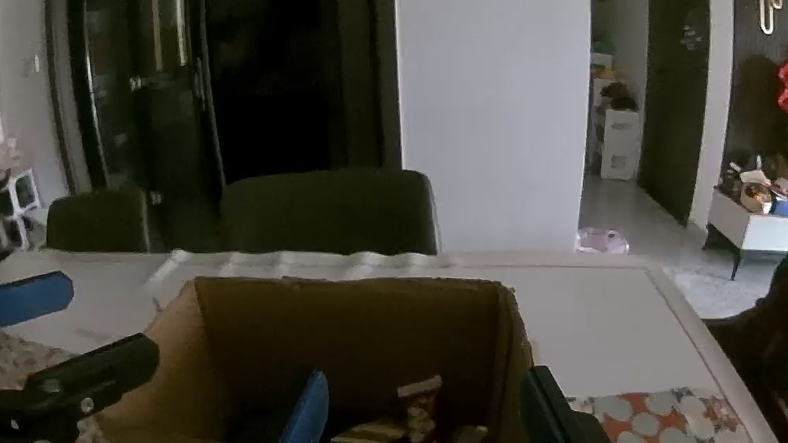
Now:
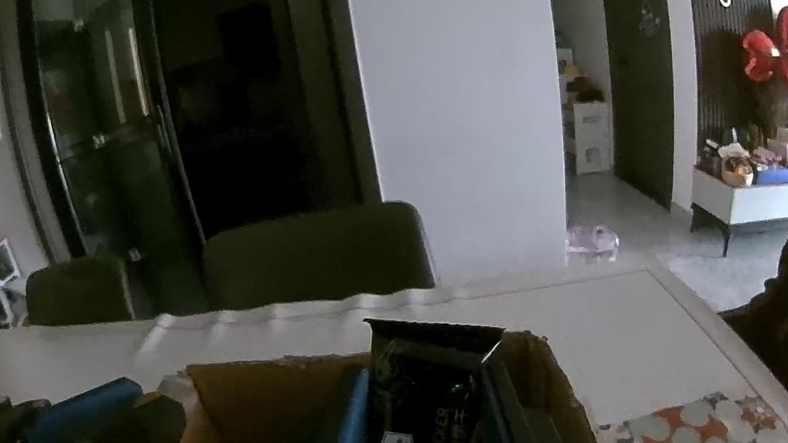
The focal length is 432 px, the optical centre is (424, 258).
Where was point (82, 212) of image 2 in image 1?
[109, 150]
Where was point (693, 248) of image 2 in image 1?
[702, 266]
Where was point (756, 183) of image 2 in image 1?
[774, 213]
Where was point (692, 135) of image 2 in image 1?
[717, 155]
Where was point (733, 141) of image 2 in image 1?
[757, 168]
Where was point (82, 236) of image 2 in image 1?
[106, 173]
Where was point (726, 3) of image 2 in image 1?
[768, 31]
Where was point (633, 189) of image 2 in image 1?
[653, 201]
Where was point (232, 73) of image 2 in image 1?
[273, 33]
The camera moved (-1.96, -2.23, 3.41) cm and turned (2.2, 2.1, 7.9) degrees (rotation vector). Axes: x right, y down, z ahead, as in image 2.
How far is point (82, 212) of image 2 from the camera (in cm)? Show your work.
In image 1: (109, 150)
Lens distortion: too large to triangulate
Estimated depth ≈ 142.8 cm
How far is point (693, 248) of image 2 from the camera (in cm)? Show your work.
In image 1: (702, 266)
Lens distortion: too large to triangulate
Estimated depth ≈ 200.4 cm
